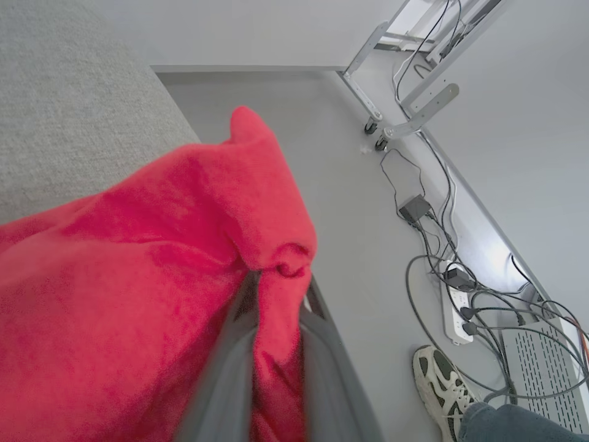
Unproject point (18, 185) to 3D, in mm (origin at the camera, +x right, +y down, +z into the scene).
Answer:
(-151, -19, 152)

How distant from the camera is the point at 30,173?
6.21 inches

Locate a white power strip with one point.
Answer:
[456, 313]

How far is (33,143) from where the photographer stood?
0.546ft

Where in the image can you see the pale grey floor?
(344, 245)

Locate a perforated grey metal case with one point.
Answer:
(544,375)

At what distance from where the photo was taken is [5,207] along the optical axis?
5.70 inches

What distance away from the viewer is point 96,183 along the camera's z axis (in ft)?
0.570

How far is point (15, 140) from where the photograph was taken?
16.2 centimetres

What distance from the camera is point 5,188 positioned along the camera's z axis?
148mm

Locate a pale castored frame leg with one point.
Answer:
(406,119)

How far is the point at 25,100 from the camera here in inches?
6.95

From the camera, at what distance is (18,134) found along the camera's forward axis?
0.539 ft
